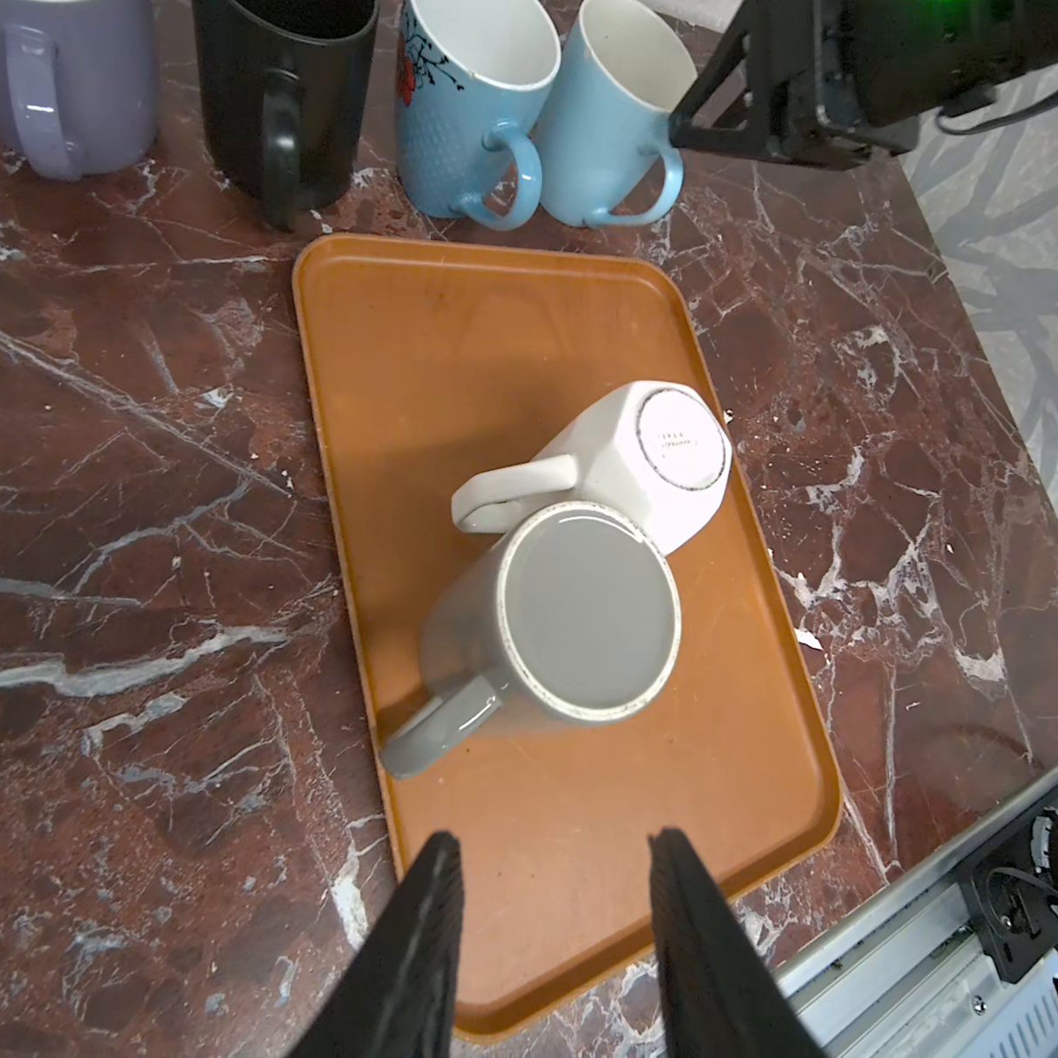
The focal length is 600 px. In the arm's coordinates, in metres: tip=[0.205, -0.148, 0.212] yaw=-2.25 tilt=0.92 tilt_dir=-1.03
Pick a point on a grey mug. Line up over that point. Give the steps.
Grey mug: pixel (551, 633)
Going straight down, the gripper lands at: (359, 813)
Error right in the picture ≈ 0.041 m
Error up in the picture ≈ 0.056 m
Picture right, in the arm's axes = (cos(yaw), sin(yaw)) = (cos(-2.25), sin(-2.25)) = (-0.628, -0.778)
Picture up, in the arm's axes = (-sin(yaw), cos(yaw)) = (0.778, -0.628)
Move = error right · picture right + error up · picture up = 0.041 · (-0.628, -0.778) + 0.056 · (0.778, -0.628) = (0.018, -0.067) m
New position = tip + move = (0.205, -0.148) + (0.018, -0.067) = (0.223, -0.215) m
Length of the move = √(0.018² + (-0.067)²) = 0.069 m
Lined up before the move (within 0.02 m)? 0.069 ≥ 0.02, so no
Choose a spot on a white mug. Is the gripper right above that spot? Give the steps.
White mug: pixel (639, 457)
Going straight down, the gripper lands at: (359, 813)
Error right in the picture ≈ 0.081 m
Error up in the picture ≈ 0.130 m
Picture right, in the arm's axes = (cos(yaw), sin(yaw)) = (cos(-2.25), sin(-2.25)) = (-0.628, -0.778)
Picture up, in the arm's axes = (-sin(yaw), cos(yaw)) = (0.778, -0.628)
Move = error right · picture right + error up · picture up = 0.081 · (-0.628, -0.778) + 0.130 · (0.778, -0.628) = (0.050, -0.145) m
New position = tip + move = (0.205, -0.148) + (0.050, -0.145) = (0.255, -0.293) m
Length of the move = √(0.050² + (-0.145)²) = 0.153 m
Lined up (within 0.02 m)? 0.153 ≥ 0.02, so no
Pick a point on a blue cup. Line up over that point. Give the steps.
Blue cup: pixel (480, 49)
Going straight down, the gripper lands at: (359, 813)
Error right in the picture ≈ 0.013 m
Error up in the picture ≈ 0.374 m
Picture right, in the arm's axes = (cos(yaw), sin(yaw)) = (cos(-2.25), sin(-2.25)) = (-0.628, -0.778)
Picture up, in the arm's axes = (-sin(yaw), cos(yaw)) = (0.778, -0.628)
Move = error right · picture right + error up · picture up = 0.013 · (-0.628, -0.778) + 0.374 · (0.778, -0.628) = (0.283, -0.245) m
New position = tip + move = (0.205, -0.148) + (0.283, -0.245) = (0.488, -0.393) m
Length of the move = √(0.283² + (-0.245)²) = 0.374 m
Lined up before the move (within 0.02 m)? 0.374 ≥ 0.02, so no
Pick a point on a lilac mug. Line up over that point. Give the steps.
Lilac mug: pixel (51, 68)
Going straight down, the gripper lands at: (359, 813)
Error right in the picture ≈ -0.157 m
Error up in the picture ≈ 0.256 m
Picture right, in the arm's axes = (cos(yaw), sin(yaw)) = (cos(-2.25), sin(-2.25)) = (-0.628, -0.778)
Picture up, in the arm's axes = (-sin(yaw), cos(yaw)) = (0.778, -0.628)
Move = error right · picture right + error up · picture up = -0.157 · (-0.628, -0.778) + 0.256 · (0.778, -0.628) = (0.298, -0.039) m
New position = tip + move = (0.205, -0.148) + (0.298, -0.039) = (0.503, -0.187) m
Length of the move = √(0.298² + (-0.039)²) = 0.301 m
Lined up before the move (within 0.02 m)? 0.301 ≥ 0.02, so no
